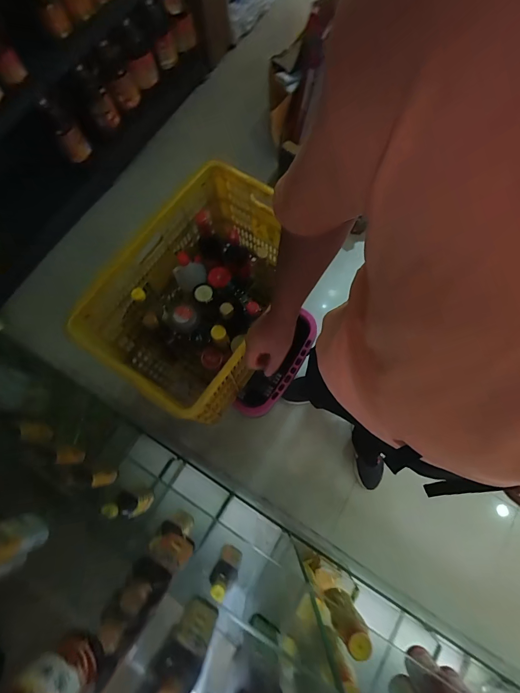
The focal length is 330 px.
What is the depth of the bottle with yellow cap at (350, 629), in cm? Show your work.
Edges: (328, 589), (369, 659)
Real size ≈ 19.3 cm
Size in pixels = √((369 − 328)² + (659 − 589)²) = 81 px
Depth = focal length × real size ÷ size in pixels = 330 × 19.3 ÷ 81 = 78.6 cm
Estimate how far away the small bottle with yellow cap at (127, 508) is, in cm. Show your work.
Edges: (101, 507), (151, 505)
Real size ≈ 12.8 cm
Size in pixels = √((151 − 101)² + (507 − 505)²) = 50 px
Depth = focal length × real size ÷ size in pixels = 330 × 12.8 ÷ 50 = 84.5 cm
